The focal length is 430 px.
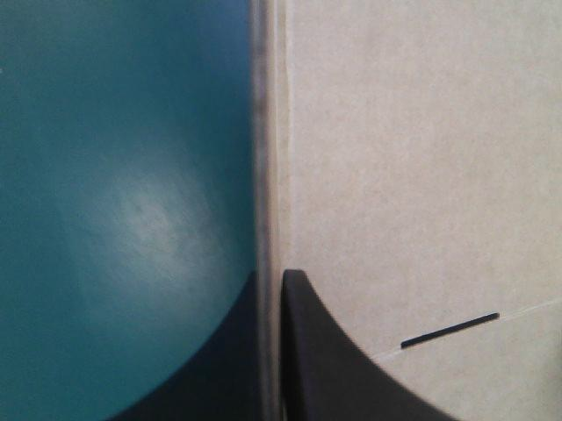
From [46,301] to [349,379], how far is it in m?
0.25

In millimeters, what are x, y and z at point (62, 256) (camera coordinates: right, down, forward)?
(-127, 40, 260)

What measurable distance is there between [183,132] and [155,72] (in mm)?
35

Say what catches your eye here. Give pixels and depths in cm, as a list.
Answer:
- teal-green cover (115, 175): 24.8 cm

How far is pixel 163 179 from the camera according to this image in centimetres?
24.7

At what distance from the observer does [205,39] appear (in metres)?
0.23

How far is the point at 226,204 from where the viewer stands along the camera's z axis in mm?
247

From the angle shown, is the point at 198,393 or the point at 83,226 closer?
the point at 198,393

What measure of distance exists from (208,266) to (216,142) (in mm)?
73

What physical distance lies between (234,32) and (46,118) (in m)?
0.12

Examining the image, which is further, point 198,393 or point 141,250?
point 141,250

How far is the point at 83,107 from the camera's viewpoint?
242mm

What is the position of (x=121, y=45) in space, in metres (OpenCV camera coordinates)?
(-0.083, -0.077, 0.234)

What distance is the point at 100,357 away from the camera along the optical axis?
0.27m

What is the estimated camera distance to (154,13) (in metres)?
0.23

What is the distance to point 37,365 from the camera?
27.5cm

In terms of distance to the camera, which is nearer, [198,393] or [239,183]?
[198,393]

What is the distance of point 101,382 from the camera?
27.3 cm
